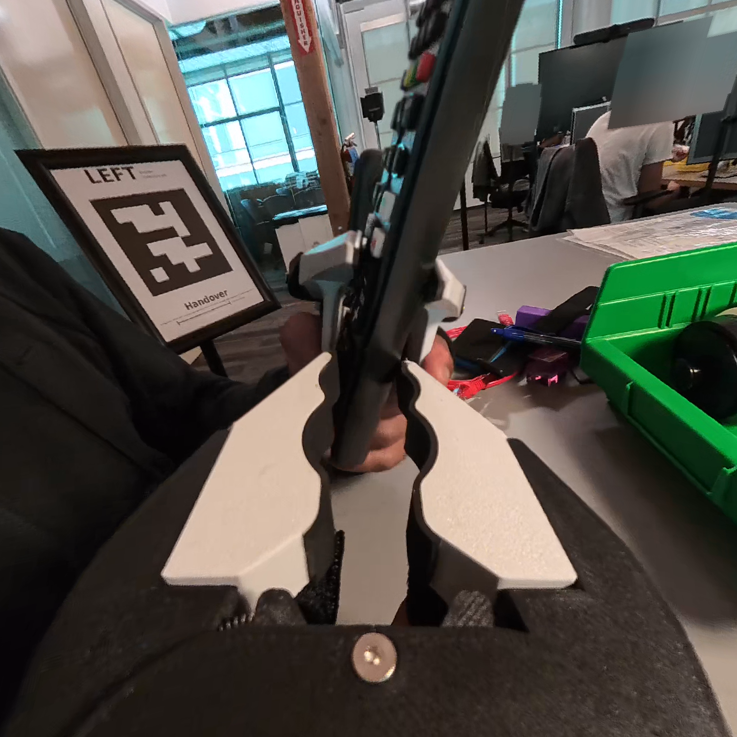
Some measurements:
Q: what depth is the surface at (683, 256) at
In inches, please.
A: 10.3 in.
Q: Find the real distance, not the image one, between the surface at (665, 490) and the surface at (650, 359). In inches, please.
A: 4.3 in.
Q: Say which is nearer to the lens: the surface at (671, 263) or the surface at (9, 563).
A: The surface at (9, 563).
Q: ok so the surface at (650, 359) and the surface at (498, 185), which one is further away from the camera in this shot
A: The surface at (498, 185).
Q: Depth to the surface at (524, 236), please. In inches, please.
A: 164.2 in.
